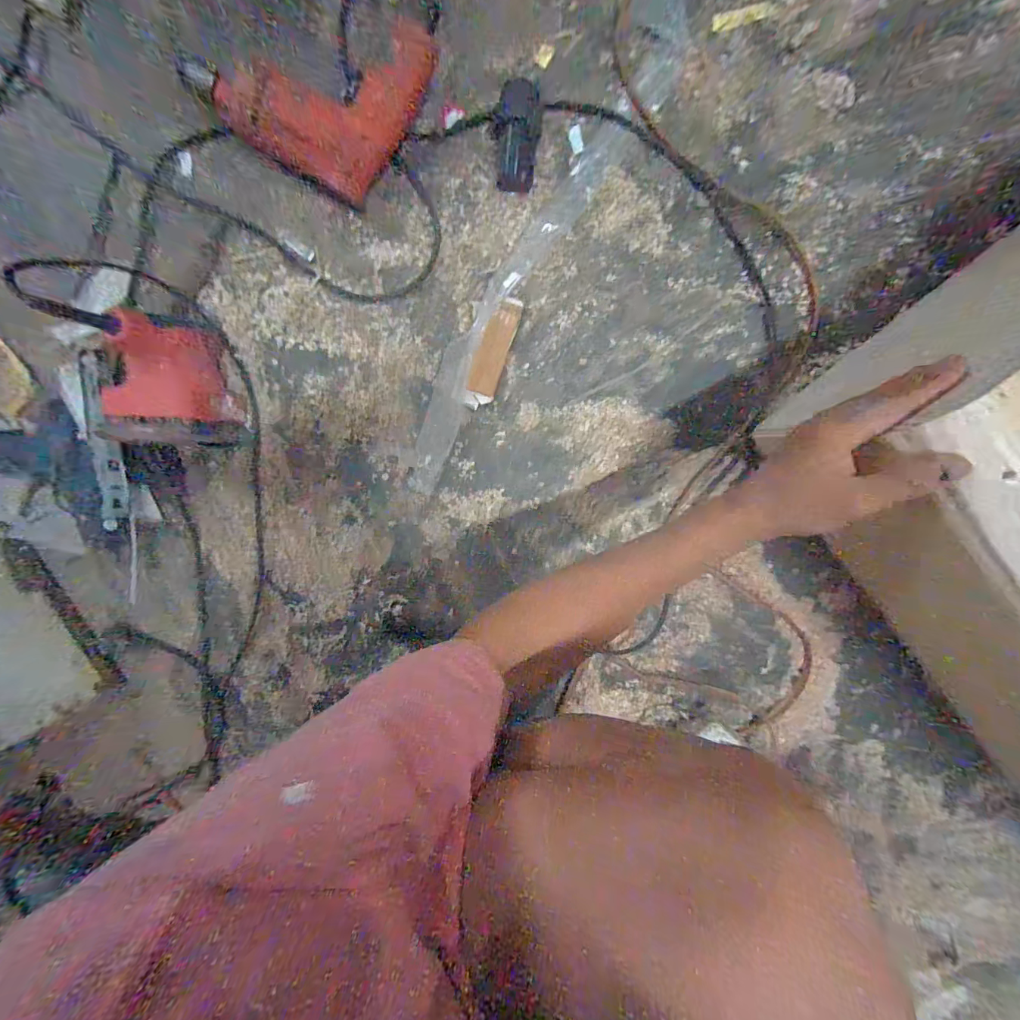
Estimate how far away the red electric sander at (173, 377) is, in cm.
48.7
